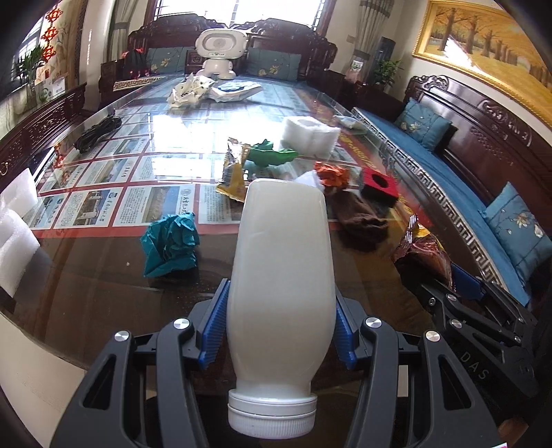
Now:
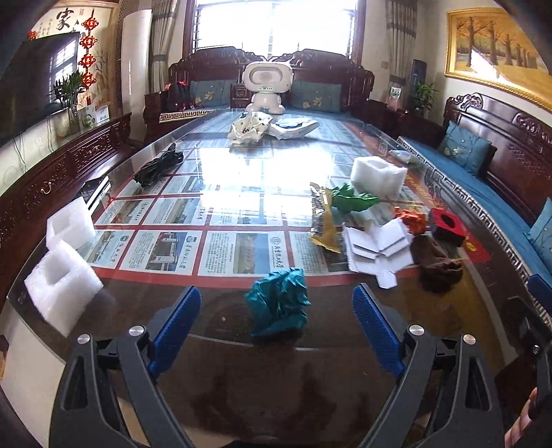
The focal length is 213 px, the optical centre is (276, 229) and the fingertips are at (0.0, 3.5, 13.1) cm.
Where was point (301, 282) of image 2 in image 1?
[187, 224]
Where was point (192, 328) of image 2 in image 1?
[97, 273]
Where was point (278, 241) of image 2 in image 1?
[188, 192]
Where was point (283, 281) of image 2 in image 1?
[171, 223]
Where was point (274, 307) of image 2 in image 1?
[161, 248]
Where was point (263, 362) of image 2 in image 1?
[154, 303]
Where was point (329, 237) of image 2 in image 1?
[236, 187]
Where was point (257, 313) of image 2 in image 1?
[146, 254]
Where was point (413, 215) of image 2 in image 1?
[333, 169]
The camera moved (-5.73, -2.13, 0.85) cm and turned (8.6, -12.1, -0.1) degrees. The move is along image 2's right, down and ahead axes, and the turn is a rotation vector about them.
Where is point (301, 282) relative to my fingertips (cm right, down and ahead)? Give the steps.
Match in image 1: (187, 224)
Lens distortion: too large to triangulate
Depth by eye ≈ 16.8 cm
Right of the camera = (x - centre x) × depth / focal length = (301 - 276) × 16.8 / 213 = 2.0 cm
Down from the camera = (y - centre y) × depth / focal length = (282 - 229) × 16.8 / 213 = 4.2 cm
From the fingertips = (right, down, depth) - fingertips = (2.0, 4.2, 16.8) - (0.0, 3.5, 13.1) = (2.0, 0.7, 3.7) cm
Between the fingers? no
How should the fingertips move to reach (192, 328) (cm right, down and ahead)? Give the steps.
Match in image 1: (97, 273)
Lens distortion: too large to triangulate
Depth by eye ≈ 16.2 cm
Right of the camera ≈ -7.4 cm
Down from the camera ≈ 8.7 cm
From the fingertips = (right, down, depth) - fingertips = (-7.4, 8.7, 16.2) - (0.0, 3.5, 13.1) = (-7.4, 5.2, 3.1) cm
Between the fingers? no
